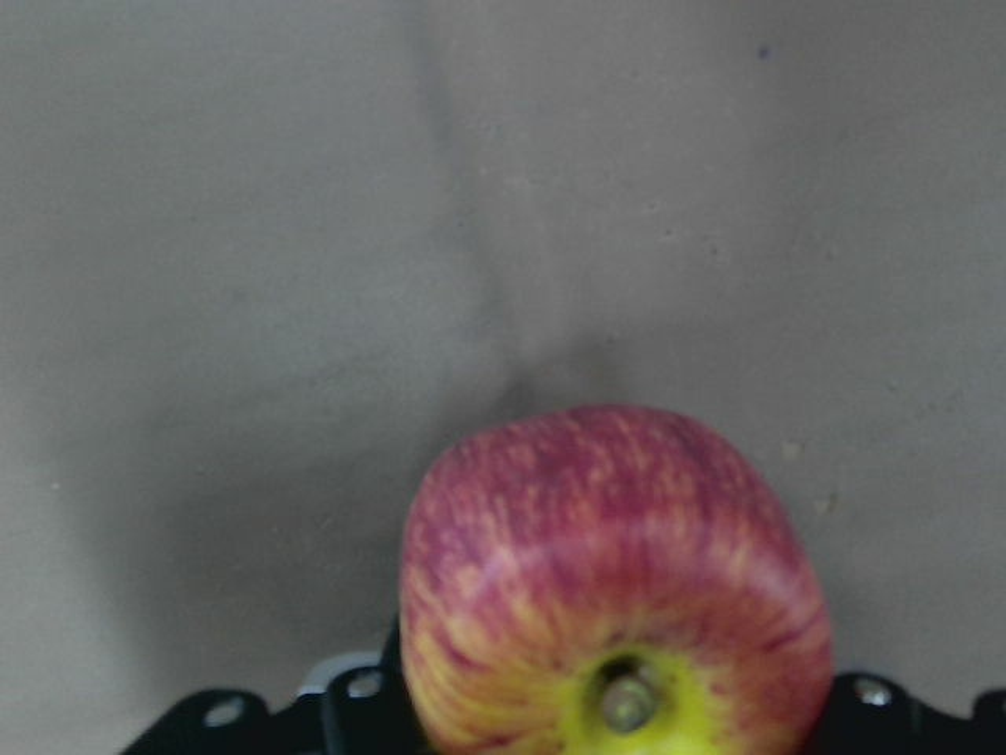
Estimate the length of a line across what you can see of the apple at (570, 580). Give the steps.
Real size: about 6.1 cm
Endpoints: (401, 580), (816, 580)
Size in the image = 816 - 401 = 415 px
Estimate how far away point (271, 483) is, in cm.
15.7
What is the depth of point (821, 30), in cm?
13.3
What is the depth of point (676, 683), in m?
0.10
